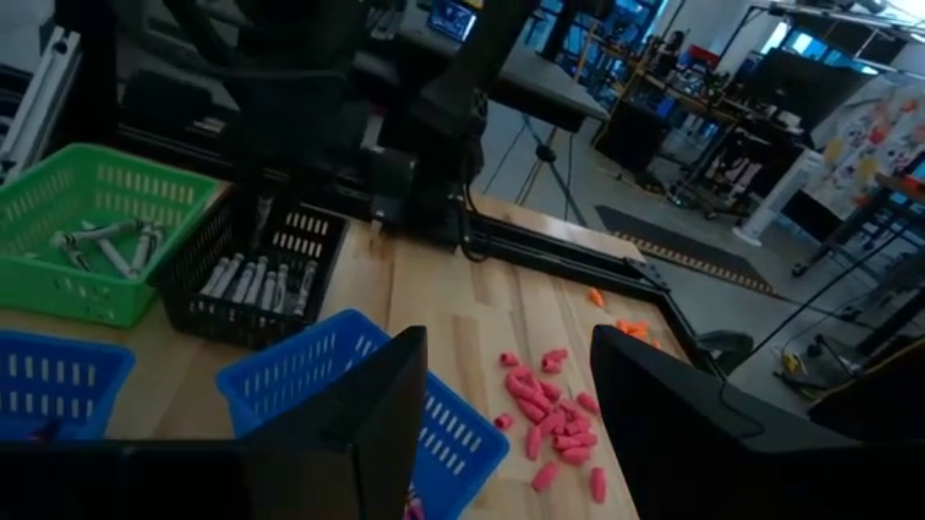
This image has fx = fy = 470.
Operator: Which direction, left or right, would a camera pan that heads toward the green tray at (94, 185)?
Robot: left
Operator: Would tapping the green tray at (94, 185) from the left move it closer to the middle of the image?
Robot: yes
